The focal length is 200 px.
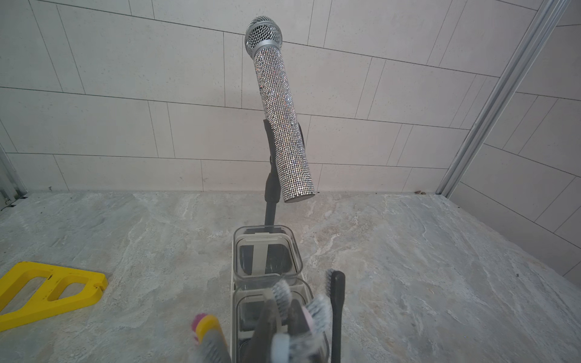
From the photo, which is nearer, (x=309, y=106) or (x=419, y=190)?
(x=309, y=106)

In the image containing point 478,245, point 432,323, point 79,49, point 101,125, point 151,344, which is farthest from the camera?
point 478,245

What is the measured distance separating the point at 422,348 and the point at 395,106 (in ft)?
1.582

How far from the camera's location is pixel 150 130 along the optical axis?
445mm

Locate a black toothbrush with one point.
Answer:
(336, 301)

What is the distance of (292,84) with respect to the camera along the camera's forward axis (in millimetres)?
453

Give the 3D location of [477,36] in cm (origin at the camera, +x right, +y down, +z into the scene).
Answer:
(45.4, -33.5, 47.2)

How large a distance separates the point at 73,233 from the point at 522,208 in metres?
0.985

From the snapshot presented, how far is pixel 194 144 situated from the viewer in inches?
18.71

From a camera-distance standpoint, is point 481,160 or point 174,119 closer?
point 174,119

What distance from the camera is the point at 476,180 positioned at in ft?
1.981

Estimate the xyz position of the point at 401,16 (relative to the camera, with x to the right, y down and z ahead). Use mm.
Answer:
(250, -342, 425)

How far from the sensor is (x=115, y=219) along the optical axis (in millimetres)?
395

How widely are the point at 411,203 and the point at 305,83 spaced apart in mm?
429

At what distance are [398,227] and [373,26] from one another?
417mm

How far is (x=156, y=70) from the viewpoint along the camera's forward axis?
39.6 cm

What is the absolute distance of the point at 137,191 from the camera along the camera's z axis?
1.640 feet

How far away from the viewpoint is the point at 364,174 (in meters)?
0.605
